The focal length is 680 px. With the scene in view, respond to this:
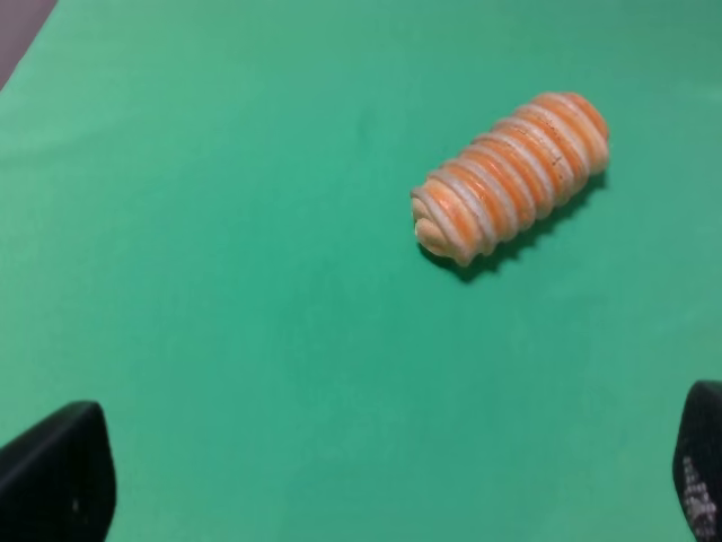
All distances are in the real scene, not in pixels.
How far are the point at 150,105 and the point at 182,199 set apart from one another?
2.91 inches

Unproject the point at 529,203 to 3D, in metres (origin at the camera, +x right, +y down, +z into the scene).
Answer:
(0.098, -0.036, 0.395)

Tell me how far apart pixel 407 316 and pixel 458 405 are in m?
0.06

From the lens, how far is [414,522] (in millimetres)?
324

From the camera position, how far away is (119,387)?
13.38 inches

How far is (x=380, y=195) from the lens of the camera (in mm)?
415

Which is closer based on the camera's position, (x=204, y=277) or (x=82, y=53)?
(x=204, y=277)

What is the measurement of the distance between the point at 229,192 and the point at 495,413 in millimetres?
196

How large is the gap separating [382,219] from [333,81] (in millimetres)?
111

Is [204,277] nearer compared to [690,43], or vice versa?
[204,277]

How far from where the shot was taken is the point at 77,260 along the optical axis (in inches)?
14.63

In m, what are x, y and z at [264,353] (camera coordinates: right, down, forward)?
(-0.050, 0.045, 0.357)

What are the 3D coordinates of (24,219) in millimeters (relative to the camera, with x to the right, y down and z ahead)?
(-184, -26, 380)

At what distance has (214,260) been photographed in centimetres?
38.1

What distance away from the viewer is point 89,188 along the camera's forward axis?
1.296 ft

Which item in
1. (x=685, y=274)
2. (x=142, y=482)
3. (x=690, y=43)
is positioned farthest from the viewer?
(x=690, y=43)

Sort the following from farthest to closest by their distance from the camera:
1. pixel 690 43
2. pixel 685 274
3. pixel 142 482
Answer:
1. pixel 690 43
2. pixel 685 274
3. pixel 142 482

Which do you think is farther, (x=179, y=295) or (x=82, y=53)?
(x=82, y=53)

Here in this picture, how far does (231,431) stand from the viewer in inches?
13.19

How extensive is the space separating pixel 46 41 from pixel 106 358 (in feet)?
0.74

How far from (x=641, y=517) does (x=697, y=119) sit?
281 mm

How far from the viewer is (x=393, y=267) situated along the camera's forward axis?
15.42 inches

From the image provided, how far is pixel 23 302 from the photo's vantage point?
0.36 metres
